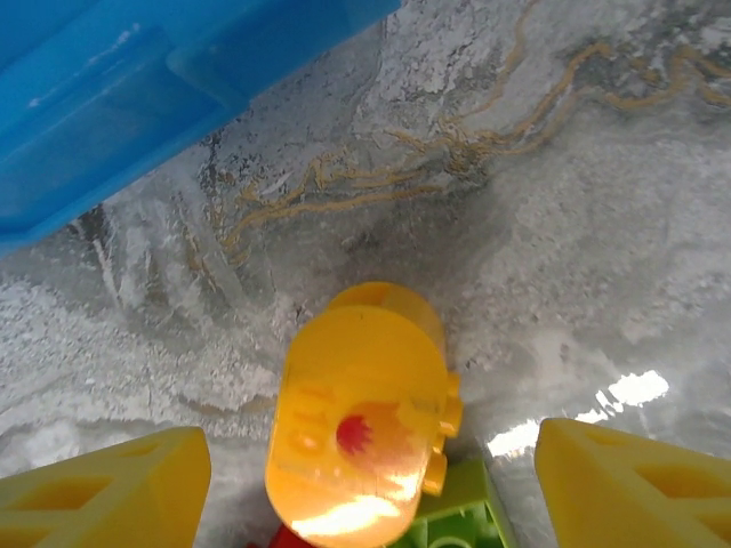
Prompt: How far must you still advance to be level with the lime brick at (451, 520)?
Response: 0.009 m

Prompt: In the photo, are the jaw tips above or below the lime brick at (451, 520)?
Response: above

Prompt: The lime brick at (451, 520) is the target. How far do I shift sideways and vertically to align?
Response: 0.021 m right; 0.037 m down

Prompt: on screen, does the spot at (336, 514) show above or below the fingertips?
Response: below

